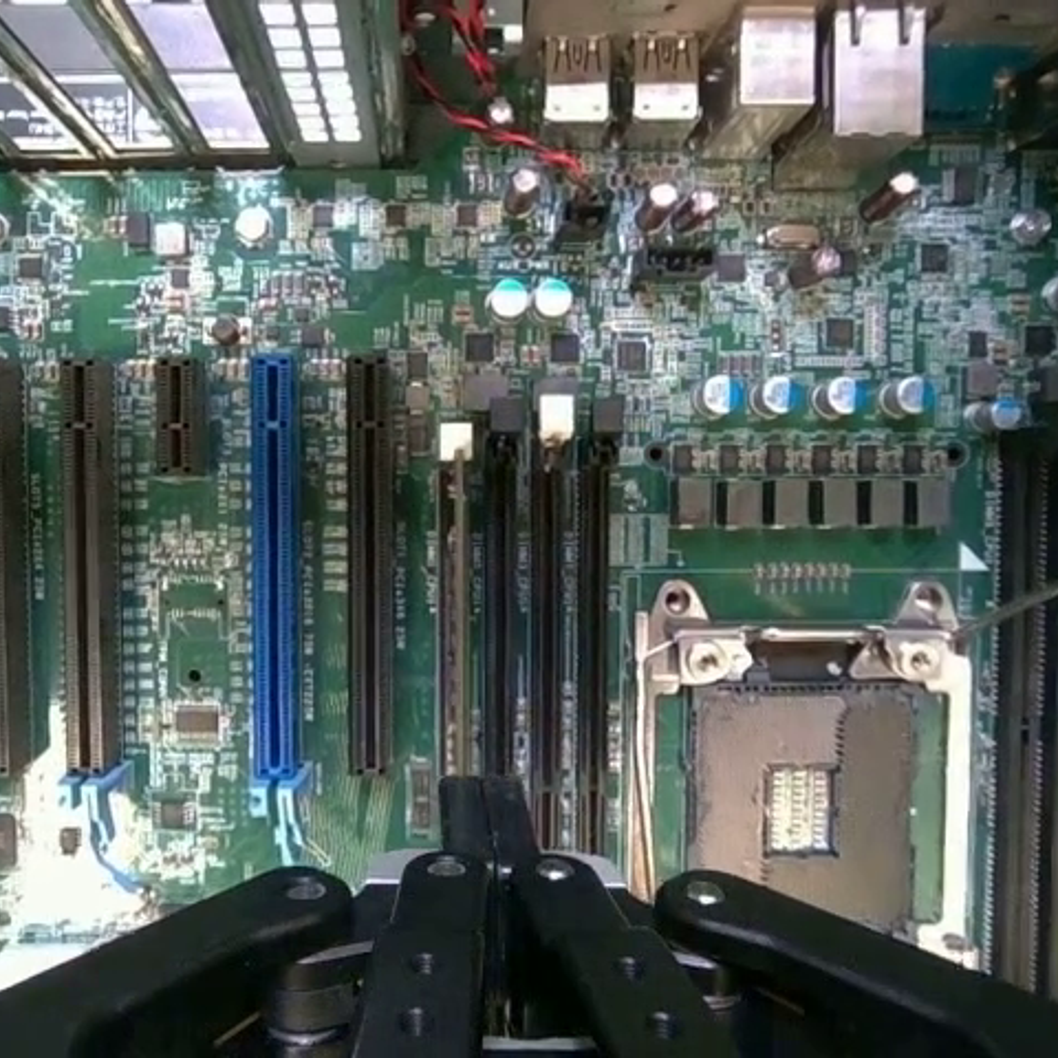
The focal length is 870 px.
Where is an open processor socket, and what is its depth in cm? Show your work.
Position in the image: (803, 772)
Edges: (636, 770), (971, 773)
Apparent span = √((971 − 636)² + (773 − 770)²) = 335 px
Real span ≈ 7.6 cm
Depth = focal length × real span / apparent span = 870 × 7.6 / 335 = 19.7 cm
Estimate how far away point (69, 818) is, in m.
0.195
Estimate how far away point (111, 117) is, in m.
0.171
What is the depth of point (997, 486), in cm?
19.0
